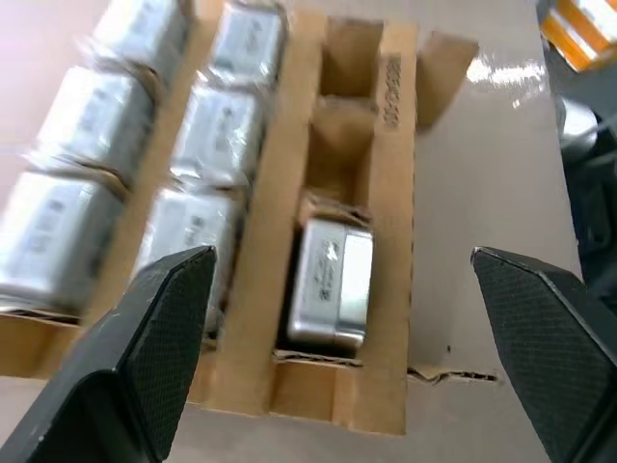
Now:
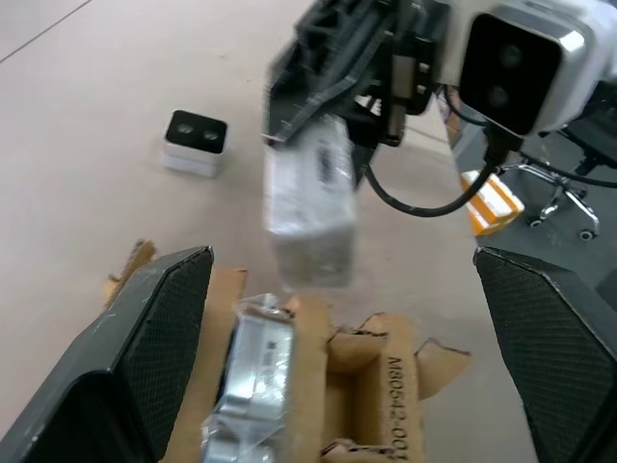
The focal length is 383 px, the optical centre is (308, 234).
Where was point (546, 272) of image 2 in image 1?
on the gripper
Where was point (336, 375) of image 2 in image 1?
[343, 94]
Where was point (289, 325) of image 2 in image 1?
[276, 14]
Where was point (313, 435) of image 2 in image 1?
[302, 108]
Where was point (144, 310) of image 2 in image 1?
on the gripper
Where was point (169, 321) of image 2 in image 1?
on the gripper
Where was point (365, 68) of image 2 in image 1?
out of view
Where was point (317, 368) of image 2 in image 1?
[310, 62]
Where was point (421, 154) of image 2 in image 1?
out of view
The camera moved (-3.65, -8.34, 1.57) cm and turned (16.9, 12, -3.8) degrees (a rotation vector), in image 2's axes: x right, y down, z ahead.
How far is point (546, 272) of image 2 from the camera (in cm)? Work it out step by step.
Same point in image 1: it moves with the camera, so can't triangulate
Estimated depth ≈ 7.6 cm
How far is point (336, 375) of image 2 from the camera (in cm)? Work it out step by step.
Same point in image 1: (343, 94)
Lens distortion: small
Corrected for the turn = (343, 94) rotated by (-16.9, -12, 3.8) degrees = (267, 213)
Parallax in y = 213 − 375 = -162 px
Pixels from centre = 213 − 234 = -21 px
Depth = (focal length × move down − pixels from centre × move ahead) / parallax = (383 × (-8.34) − (-21) × 1.57) / (-162) = (-3194.22 − (-32.97)) / (-162) = -3161.25 / (-162) = 19.5 cm
